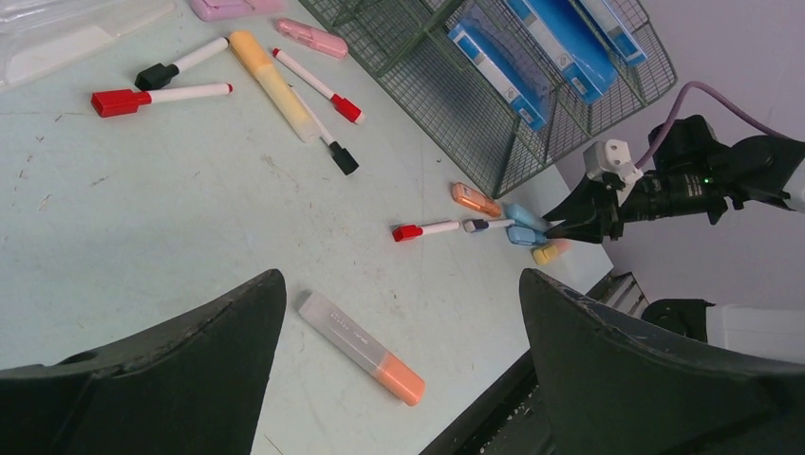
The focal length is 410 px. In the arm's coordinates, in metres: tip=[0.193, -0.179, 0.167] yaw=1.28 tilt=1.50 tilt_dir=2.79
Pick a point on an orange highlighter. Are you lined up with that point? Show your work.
Orange highlighter: at (320, 312)
Going straight down, the gripper lands at: (236, 374)
Gap right in the picture ≈ 0.046 m
Gap up in the picture ≈ 0.049 m
Picture right, in the arm's axes = (cos(yaw), sin(yaw)) = (cos(1.28), sin(1.28)) = (0.287, 0.958)
Picture up, in the arm's axes = (-sin(yaw), cos(yaw)) = (-0.958, 0.287)
Move = gap right · picture right + gap up · picture up = 0.046 · (0.287, 0.958) + 0.049 · (-0.958, 0.287) = (-0.034, 0.058) m
New position = tip + move = (0.193, -0.179) + (-0.034, 0.058) = (0.159, -0.121) m
Distance to move = √((-0.034)² + 0.058²) = 0.067 m
Lined up (within 0.02 m)? 0.067 ≥ 0.02, so no
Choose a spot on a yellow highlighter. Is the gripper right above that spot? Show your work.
Yellow highlighter: at (252, 56)
Going straight down, the gripper lands at: (236, 374)
Gap right in the picture ≈ -0.054 m (measured parallel to the ground, though from here the point appears right of the landing spot)
Gap up in the picture ≈ 0.268 m
Picture right, in the arm's axes = (cos(yaw), sin(yaw)) = (cos(1.28), sin(1.28)) = (0.287, 0.958)
Picture up, in the arm's axes = (-sin(yaw), cos(yaw)) = (-0.958, 0.287)
Move = gap right · picture right + gap up · picture up = -0.054 · (0.287, 0.958) + 0.268 · (-0.958, 0.287) = (-0.272, 0.025) m
New position = tip + move = (0.193, -0.179) + (-0.272, 0.025) = (-0.079, -0.154) m
Distance to move = √((-0.272)² + 0.025²) = 0.273 m
Lined up (within 0.02 m)? 0.273 ≥ 0.02, so no
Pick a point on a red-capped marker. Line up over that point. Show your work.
Red-capped marker: at (119, 101)
Going straight down, the gripper lands at: (236, 374)
Gap right in the picture ≈ -0.122 m
Gap up in the picture ≈ 0.157 m
Picture right, in the arm's axes = (cos(yaw), sin(yaw)) = (cos(1.28), sin(1.28)) = (0.287, 0.958)
Picture up, in the arm's axes = (-sin(yaw), cos(yaw)) = (-0.958, 0.287)
Move = gap right · picture right + gap up · picture up = -0.122 · (0.287, 0.958) + 0.157 · (-0.958, 0.287) = (-0.185, -0.072) m
New position = tip + move = (0.193, -0.179) + (-0.185, -0.072) = (0.008, -0.251) m
Distance to move = √((-0.185)² + (-0.072)²) = 0.199 m
Lined up already (within 0.02 m)? 0.199 ≥ 0.02, so no
